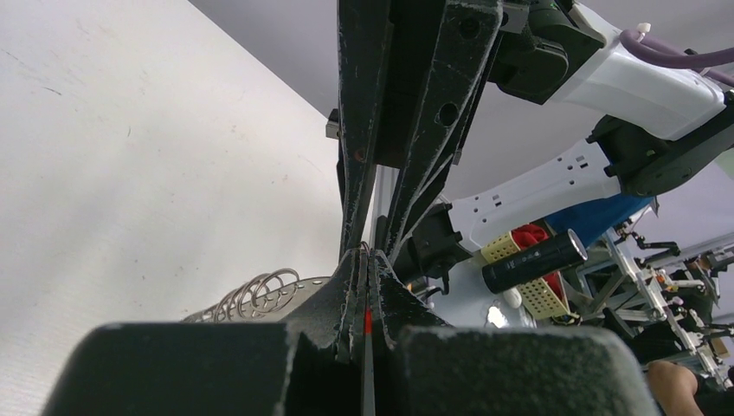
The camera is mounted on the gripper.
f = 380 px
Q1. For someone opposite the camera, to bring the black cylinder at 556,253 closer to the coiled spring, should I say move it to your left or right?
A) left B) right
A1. B

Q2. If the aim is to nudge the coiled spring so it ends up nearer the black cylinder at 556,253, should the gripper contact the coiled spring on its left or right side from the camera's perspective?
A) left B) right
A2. A

